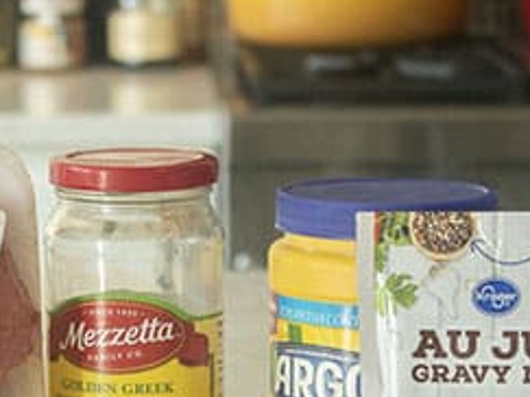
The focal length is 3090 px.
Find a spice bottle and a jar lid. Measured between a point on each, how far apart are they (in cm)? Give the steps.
Spice bottle: at (136, 354), depth ≈ 122.8 cm
Jar lid: at (367, 197), depth ≈ 125.5 cm
Difference in the image plane ≈ 11.4 cm
Depth difference = 125.5 - 122.8 = 2.7 cm
Total distance = √(difference in the image plane² + depth difference²) = √(11.4² + 2.7²) = 11.7 cm
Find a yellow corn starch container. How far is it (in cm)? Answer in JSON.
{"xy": [330, 334], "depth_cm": 123.0}
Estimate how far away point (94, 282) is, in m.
1.235
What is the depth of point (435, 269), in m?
1.214
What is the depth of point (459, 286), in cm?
121.5
